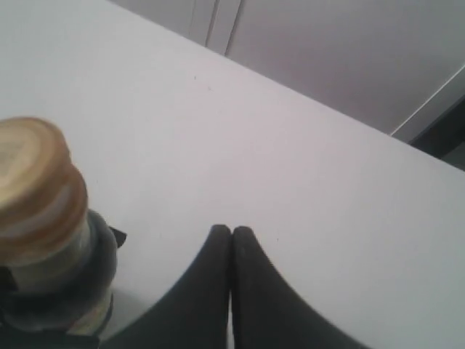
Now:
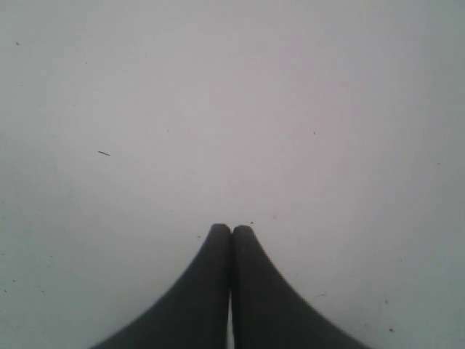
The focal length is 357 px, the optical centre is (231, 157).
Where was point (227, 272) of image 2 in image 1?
on the gripper
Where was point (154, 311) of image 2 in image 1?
on the gripper
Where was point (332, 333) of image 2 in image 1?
on the gripper
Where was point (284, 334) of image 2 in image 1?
on the gripper
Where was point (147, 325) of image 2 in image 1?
on the gripper
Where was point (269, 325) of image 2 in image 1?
on the gripper
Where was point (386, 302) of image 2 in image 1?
out of view
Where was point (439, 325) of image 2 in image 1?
out of view
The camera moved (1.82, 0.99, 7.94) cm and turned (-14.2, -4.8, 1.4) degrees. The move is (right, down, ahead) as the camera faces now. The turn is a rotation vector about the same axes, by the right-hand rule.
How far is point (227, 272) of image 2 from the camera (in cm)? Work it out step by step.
In image 1: it moves with the camera, so can't triangulate
Depth by eye ≈ 9.3 cm
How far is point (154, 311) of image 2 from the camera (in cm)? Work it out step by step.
In image 1: it moves with the camera, so can't triangulate
Depth by eye ≈ 7.0 cm
